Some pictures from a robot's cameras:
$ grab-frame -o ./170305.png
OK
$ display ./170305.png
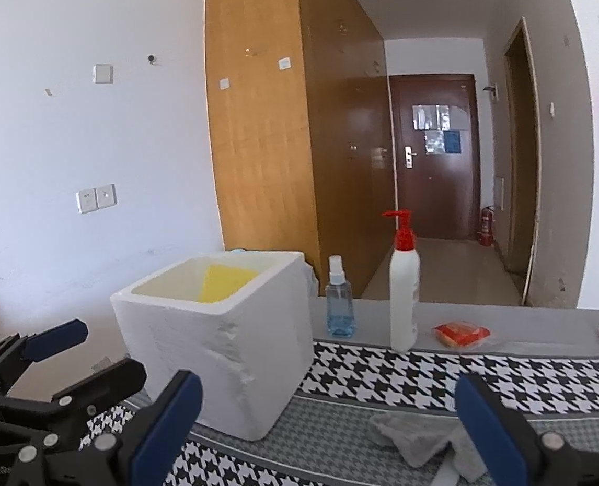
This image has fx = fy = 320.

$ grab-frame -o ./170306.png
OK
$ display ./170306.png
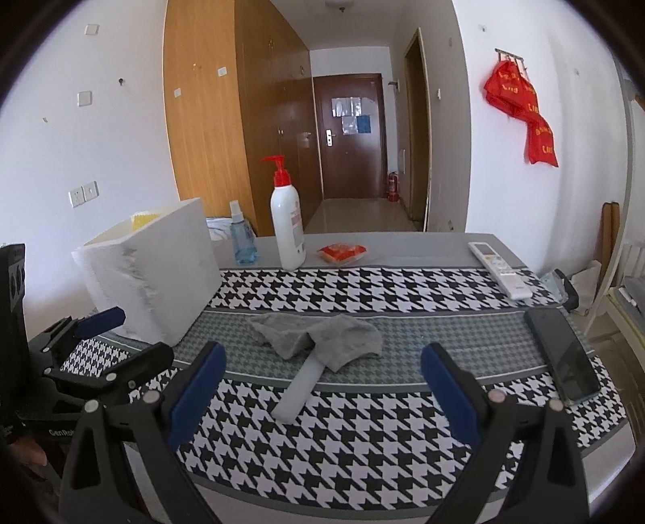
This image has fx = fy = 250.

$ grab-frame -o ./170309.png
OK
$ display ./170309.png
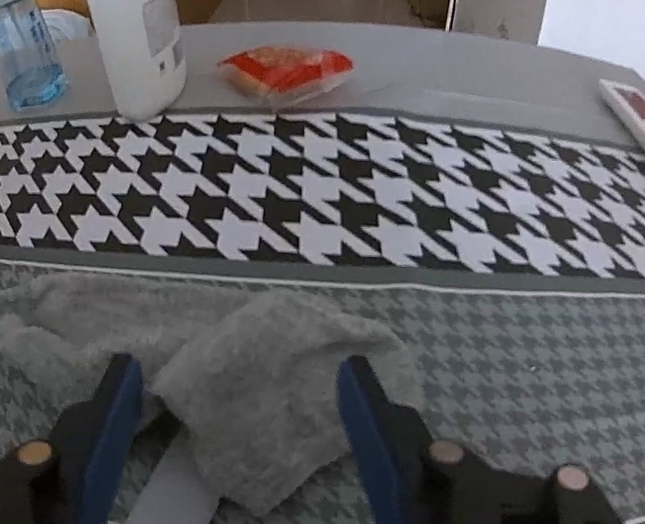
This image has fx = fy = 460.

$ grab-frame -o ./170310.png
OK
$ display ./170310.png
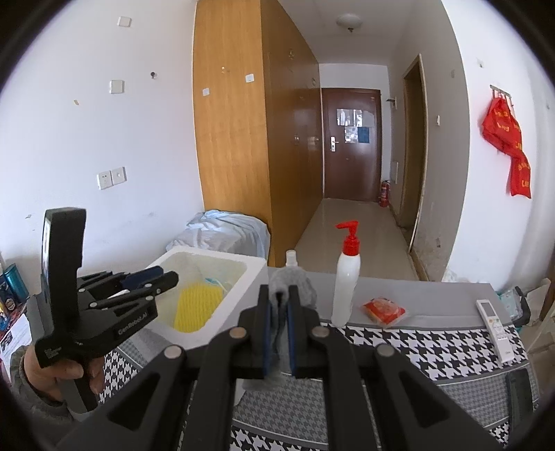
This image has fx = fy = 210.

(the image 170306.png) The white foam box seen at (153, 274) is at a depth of 0.25 m.
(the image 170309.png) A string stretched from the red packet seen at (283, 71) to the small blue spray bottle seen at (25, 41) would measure 0.19 m.
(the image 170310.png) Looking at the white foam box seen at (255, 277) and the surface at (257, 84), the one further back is the surface at (257, 84).
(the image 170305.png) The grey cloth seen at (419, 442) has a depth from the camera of 0.25 m.
